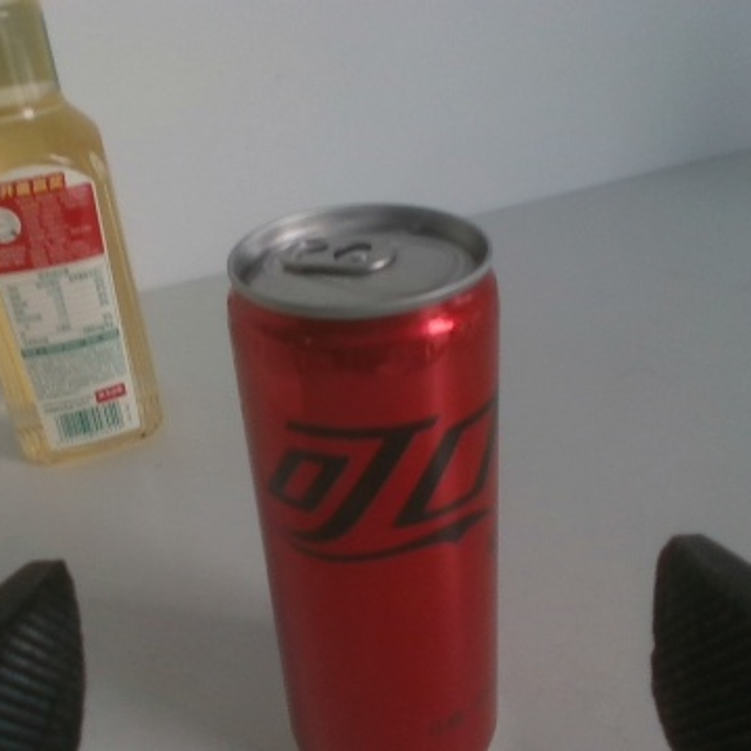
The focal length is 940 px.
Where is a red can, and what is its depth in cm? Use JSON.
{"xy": [364, 303], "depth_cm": 17.3}
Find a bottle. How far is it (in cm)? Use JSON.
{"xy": [15, 149], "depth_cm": 32.0}
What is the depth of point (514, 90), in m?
0.566
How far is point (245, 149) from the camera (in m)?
0.523
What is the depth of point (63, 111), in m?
0.330
